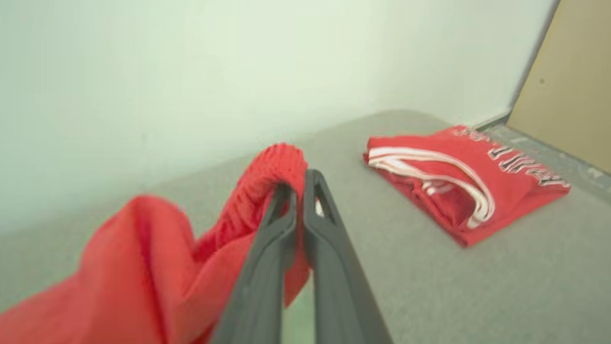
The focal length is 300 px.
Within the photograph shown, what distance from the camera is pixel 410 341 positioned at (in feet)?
0.74

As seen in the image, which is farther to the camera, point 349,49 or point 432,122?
point 349,49

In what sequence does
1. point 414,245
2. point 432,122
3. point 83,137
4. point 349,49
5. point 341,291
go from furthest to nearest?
point 349,49 > point 432,122 > point 83,137 > point 414,245 > point 341,291

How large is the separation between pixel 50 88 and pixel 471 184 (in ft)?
1.75

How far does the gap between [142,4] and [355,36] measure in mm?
391

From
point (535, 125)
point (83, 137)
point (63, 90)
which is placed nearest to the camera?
point (63, 90)

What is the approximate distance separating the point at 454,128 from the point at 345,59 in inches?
10.68

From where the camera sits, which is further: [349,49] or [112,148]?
[349,49]

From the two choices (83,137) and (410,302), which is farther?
(83,137)

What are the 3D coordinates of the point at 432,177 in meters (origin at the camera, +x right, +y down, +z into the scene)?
(0.143, 0.006, 0.338)

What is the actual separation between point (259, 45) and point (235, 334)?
516 millimetres

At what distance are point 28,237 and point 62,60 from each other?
224 millimetres

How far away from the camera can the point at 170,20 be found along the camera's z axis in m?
0.41

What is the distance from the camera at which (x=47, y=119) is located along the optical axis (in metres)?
0.38

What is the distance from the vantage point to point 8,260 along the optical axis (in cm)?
26.8

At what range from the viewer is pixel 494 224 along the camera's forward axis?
12.47 inches

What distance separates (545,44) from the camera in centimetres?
103.5

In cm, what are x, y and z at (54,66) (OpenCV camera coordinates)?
(-32.2, -13.6, 36.0)

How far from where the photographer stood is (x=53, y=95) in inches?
14.71

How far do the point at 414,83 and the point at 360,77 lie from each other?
0.20 meters

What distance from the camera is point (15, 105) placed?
35.5cm

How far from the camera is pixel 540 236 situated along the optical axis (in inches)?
12.57

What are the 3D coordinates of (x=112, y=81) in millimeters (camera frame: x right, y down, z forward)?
(-272, -128, 407)
